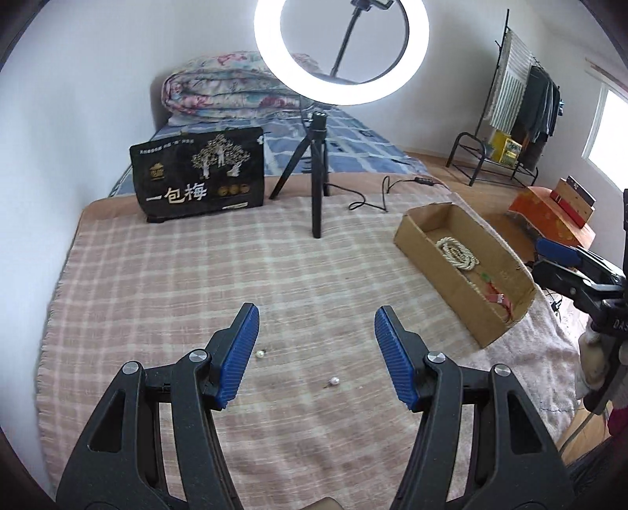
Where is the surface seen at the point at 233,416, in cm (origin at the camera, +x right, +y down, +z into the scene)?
(-8.1, 16.9, 18.9)

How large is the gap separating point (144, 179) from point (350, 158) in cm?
59.3

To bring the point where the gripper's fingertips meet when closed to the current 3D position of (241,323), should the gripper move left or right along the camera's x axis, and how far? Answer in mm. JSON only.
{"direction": "left", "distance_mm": 31}

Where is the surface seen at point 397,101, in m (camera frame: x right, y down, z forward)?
(0.639, -1.125, 1.537)

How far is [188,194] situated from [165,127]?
2.555 feet

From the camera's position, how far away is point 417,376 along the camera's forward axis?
6.7 centimetres

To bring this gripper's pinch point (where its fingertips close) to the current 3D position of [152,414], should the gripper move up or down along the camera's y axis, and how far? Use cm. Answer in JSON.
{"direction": "down", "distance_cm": 2.1}

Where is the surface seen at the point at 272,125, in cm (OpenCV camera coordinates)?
(-17.4, -50.5, 89.9)

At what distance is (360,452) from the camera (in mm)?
176

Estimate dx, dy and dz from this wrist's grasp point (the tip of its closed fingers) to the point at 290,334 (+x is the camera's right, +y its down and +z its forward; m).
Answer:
(-0.029, 0.068, 0.141)

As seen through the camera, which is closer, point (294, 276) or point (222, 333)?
point (222, 333)

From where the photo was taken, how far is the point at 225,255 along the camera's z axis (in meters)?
0.345

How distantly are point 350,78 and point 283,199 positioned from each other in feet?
4.621

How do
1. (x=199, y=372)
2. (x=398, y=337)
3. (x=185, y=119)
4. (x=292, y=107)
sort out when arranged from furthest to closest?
(x=292, y=107)
(x=185, y=119)
(x=398, y=337)
(x=199, y=372)

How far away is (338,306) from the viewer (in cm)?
30.9

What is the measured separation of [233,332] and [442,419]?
0.080 metres

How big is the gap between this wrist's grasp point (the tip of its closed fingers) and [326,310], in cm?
17.8

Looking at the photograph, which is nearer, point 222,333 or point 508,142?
point 222,333

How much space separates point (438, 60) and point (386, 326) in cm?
215.6

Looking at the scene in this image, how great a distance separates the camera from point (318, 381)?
0.233 metres

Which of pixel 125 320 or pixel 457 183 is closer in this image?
pixel 125 320

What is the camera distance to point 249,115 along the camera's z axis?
93.2cm

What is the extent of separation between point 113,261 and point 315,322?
1.098ft

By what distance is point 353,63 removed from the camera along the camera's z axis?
1268 mm

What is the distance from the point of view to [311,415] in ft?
0.670

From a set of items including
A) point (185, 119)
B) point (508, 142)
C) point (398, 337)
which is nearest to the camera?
point (398, 337)

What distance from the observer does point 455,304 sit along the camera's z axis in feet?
1.028
